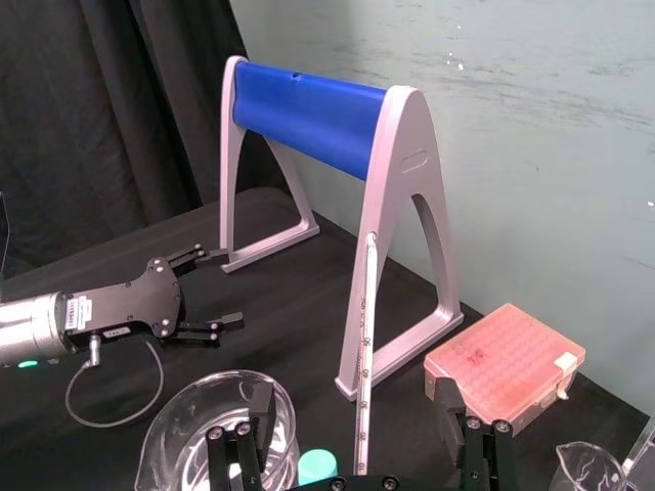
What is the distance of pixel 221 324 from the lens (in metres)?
0.361

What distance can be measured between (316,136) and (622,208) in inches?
17.62

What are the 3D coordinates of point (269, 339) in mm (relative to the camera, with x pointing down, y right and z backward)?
(102, -72, -471)

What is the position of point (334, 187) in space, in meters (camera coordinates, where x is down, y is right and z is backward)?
(-0.188, 0.008, -1.180)

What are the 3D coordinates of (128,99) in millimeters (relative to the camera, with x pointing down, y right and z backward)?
(-344, -457, -900)

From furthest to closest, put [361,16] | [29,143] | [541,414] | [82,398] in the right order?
[29,143]
[361,16]
[82,398]
[541,414]

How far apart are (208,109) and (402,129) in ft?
2.242

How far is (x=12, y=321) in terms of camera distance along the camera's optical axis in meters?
0.328

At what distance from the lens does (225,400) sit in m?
0.295

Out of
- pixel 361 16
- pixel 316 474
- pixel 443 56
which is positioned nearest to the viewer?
pixel 316 474

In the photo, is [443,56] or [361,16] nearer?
[443,56]

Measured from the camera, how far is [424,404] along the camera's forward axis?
382 mm

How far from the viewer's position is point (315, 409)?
390 millimetres

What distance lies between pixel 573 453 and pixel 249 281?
41.5cm

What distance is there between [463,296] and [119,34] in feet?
3.030

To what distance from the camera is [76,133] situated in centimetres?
99.6

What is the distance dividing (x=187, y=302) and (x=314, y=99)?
328 mm

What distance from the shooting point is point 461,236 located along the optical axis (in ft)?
2.675

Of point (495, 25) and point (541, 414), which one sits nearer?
point (541, 414)

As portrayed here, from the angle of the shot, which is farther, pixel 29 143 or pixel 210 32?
pixel 29 143

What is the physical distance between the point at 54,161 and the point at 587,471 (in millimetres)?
1234

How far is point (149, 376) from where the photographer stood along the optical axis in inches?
17.14

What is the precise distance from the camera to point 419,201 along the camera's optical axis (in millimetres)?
341
